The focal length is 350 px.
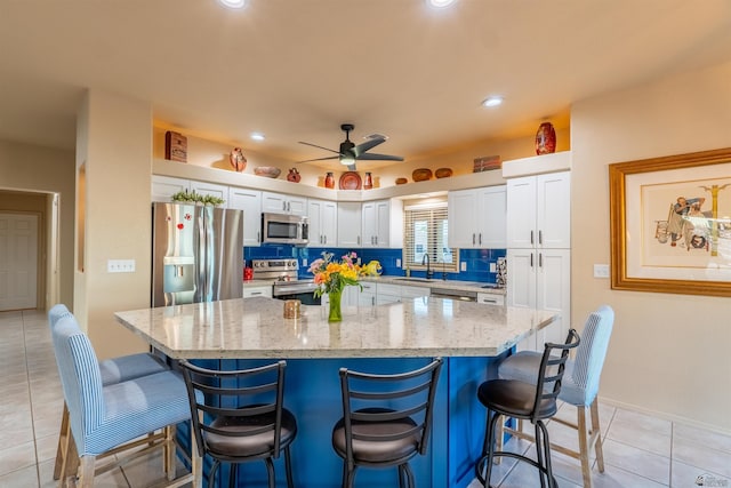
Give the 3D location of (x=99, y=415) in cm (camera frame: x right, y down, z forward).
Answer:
(-105, 68, 138)

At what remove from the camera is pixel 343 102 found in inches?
127

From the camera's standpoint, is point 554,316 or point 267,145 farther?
point 267,145

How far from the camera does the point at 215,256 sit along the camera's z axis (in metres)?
3.75

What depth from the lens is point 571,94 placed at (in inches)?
119

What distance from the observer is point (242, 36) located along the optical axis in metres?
2.23

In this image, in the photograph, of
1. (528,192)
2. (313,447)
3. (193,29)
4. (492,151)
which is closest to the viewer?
(313,447)

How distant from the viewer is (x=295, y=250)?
548cm

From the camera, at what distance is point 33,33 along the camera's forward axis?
7.33ft

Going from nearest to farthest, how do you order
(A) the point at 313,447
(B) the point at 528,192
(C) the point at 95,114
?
(A) the point at 313,447 < (C) the point at 95,114 < (B) the point at 528,192

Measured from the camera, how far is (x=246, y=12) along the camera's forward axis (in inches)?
78.8

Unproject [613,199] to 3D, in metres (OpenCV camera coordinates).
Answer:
(2.12, -0.38, 2.97)

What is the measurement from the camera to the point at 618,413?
2.87 meters

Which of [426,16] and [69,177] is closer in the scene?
[426,16]

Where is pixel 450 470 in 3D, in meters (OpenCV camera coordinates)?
(0.44, 1.16, 1.79)

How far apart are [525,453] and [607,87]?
291 cm

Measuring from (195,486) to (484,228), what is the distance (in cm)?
367

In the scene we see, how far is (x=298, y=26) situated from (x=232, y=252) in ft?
8.28

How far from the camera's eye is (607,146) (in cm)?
304

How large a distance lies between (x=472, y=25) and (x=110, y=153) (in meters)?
3.13

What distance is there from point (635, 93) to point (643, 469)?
9.16 feet

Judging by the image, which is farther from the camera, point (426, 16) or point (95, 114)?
point (95, 114)

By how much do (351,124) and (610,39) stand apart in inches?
90.5
